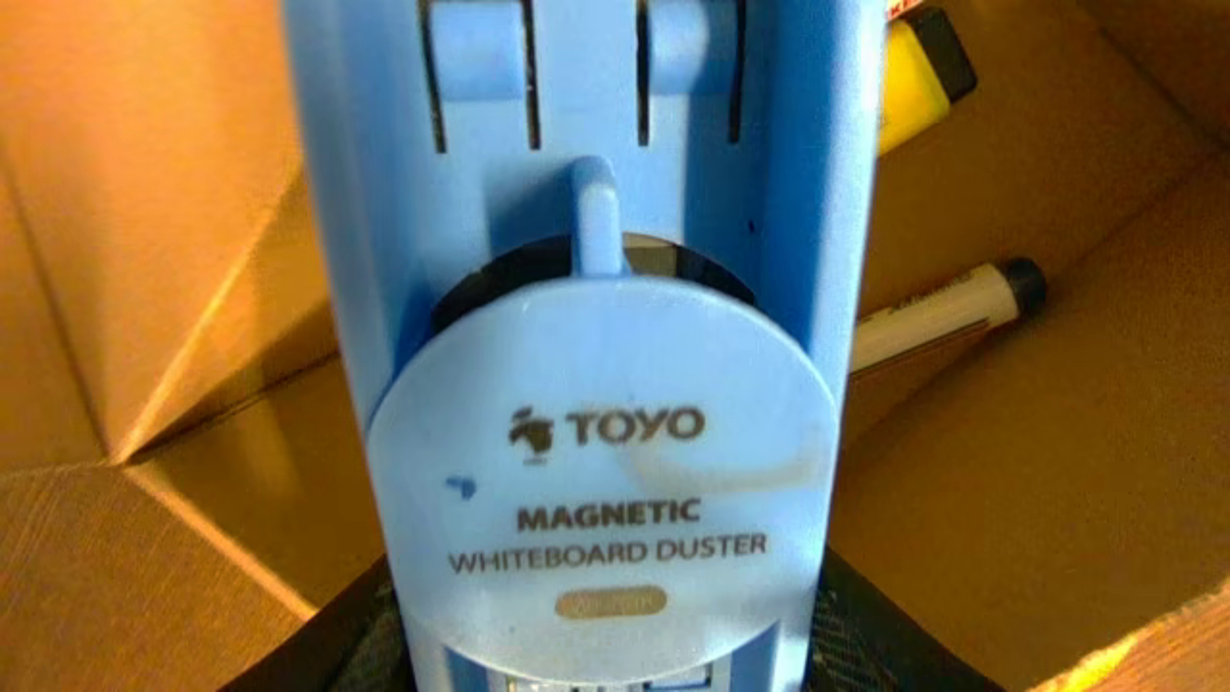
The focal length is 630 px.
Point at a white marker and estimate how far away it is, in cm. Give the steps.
Location: (996, 291)
Edge pixels: (935, 291), (953, 338)
Apparent size = sqrt((953 - 935)^2 + (338 - 291)^2) = 50 px
Physical size: about 1.4 cm
Depth = focal length * physical size / apparent size = 630 * 1.4 / 50 = 17.6 cm
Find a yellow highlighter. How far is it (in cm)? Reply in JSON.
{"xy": [929, 70], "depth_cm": 15.1}
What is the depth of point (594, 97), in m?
0.07
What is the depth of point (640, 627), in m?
0.07
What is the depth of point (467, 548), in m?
0.07
